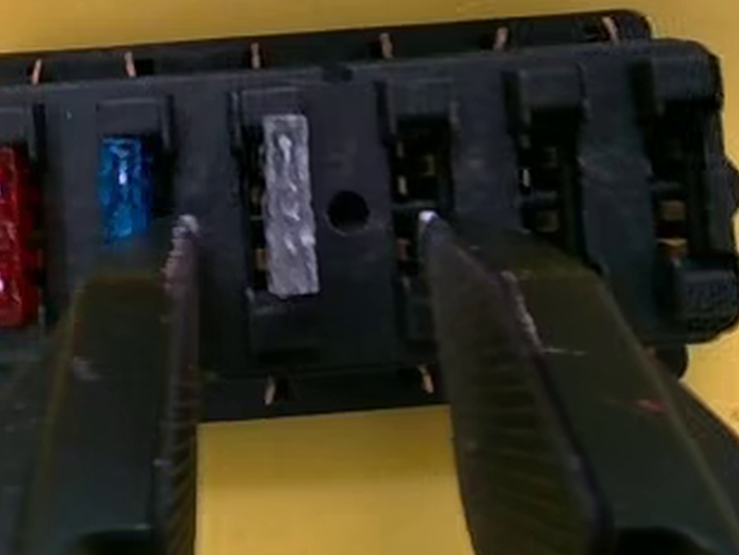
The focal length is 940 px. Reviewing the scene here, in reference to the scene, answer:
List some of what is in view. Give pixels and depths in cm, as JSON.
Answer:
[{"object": "box", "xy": [336, 209], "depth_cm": 11.4}]

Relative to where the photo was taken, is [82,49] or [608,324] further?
[82,49]

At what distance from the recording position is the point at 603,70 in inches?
4.64

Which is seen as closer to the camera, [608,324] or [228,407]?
[608,324]

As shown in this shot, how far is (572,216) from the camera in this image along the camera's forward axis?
0.387 ft

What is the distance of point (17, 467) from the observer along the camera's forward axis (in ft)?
0.20

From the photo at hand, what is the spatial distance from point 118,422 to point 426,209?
59 mm

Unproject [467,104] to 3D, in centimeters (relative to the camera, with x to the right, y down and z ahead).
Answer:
(1.2, -2.1, 11.6)

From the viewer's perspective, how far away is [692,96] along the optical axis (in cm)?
11.8

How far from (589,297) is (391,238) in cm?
3.8

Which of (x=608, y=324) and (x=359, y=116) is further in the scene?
(x=359, y=116)

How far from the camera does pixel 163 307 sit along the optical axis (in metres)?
0.07

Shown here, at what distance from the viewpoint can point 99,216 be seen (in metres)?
0.11

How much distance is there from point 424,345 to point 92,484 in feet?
0.19

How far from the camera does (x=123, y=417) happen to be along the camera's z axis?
0.07 metres

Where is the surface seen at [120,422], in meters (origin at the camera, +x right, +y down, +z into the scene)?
(-0.017, 0.010, 0.064)

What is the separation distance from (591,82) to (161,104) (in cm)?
5.2

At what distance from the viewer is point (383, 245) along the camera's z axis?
114mm
